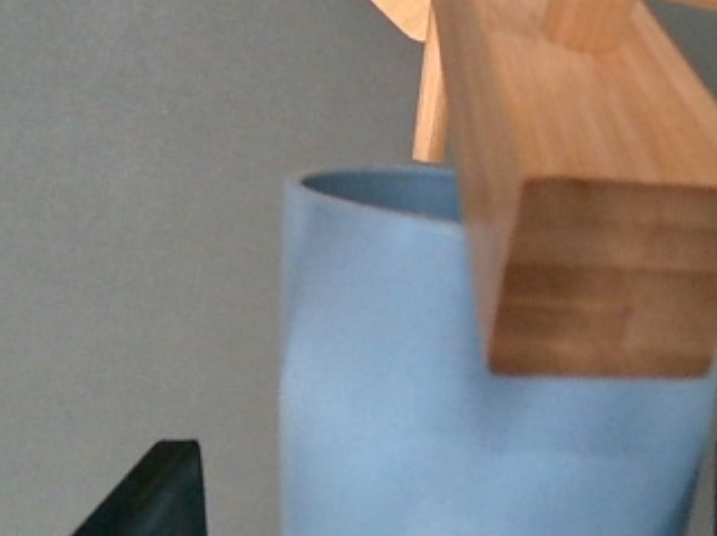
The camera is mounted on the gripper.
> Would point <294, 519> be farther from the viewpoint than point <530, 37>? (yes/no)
Yes
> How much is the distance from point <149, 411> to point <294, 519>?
0.446 m
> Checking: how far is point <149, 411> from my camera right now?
0.578 m
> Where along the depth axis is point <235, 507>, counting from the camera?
0.629 m
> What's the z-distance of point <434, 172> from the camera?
0.174 m
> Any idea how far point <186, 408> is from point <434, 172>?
0.433 m
